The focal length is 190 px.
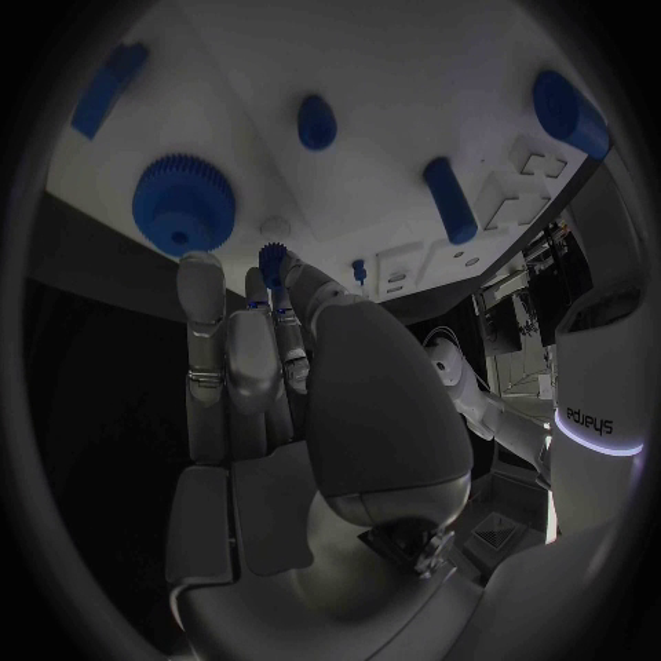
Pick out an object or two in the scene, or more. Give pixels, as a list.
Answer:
- small blue gear [274,263]

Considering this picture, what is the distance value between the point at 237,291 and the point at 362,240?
0.140m

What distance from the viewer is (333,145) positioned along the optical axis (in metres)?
0.066

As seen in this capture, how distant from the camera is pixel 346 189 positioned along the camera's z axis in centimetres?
8.9

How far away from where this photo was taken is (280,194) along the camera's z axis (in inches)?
3.90

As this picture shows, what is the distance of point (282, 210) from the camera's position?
11.0cm

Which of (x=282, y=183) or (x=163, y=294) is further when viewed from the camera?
(x=163, y=294)

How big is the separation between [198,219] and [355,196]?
0.085 meters

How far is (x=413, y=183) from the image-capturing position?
88mm

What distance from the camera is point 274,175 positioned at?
86 mm

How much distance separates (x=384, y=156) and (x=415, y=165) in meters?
0.020

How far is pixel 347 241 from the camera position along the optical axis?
0.157m

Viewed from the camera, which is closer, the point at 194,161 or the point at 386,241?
the point at 194,161

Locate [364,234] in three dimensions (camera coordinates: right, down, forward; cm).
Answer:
(3.3, -6.6, 15.2)

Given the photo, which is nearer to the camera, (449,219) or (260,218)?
(449,219)

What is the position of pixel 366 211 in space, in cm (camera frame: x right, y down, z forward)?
(2.6, -6.0, 10.6)

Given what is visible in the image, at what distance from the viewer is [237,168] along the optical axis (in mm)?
76

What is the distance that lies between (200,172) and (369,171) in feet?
0.275
